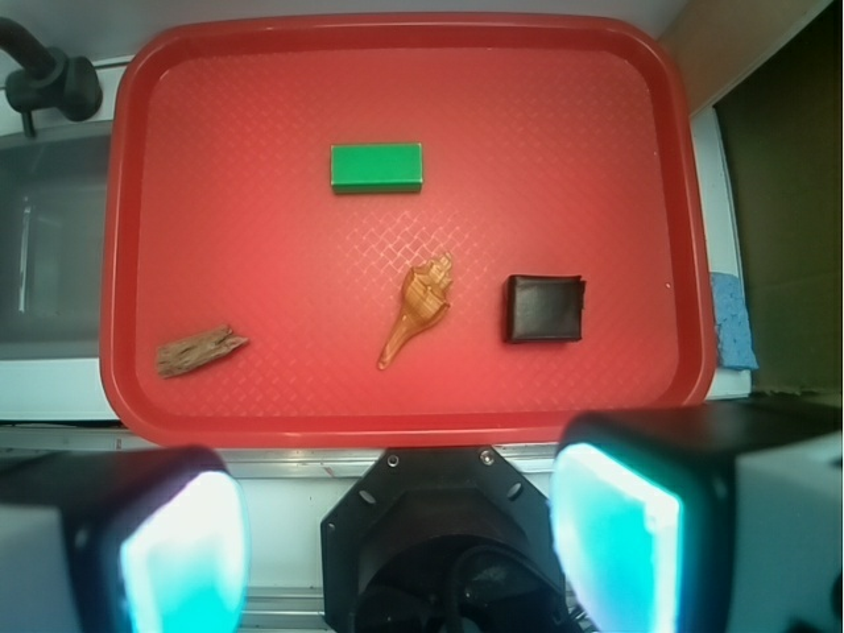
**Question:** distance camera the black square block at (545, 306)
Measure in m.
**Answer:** 0.281 m.

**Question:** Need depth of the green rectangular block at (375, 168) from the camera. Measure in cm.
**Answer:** 28.9 cm.

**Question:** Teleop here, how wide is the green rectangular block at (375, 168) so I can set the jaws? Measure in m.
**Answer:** 0.033 m.

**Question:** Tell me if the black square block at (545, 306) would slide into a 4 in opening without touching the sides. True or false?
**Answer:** True.

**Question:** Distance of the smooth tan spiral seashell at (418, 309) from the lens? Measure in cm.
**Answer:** 27.0 cm.

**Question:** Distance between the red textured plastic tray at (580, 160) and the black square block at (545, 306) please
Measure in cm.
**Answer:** 11.1 cm.

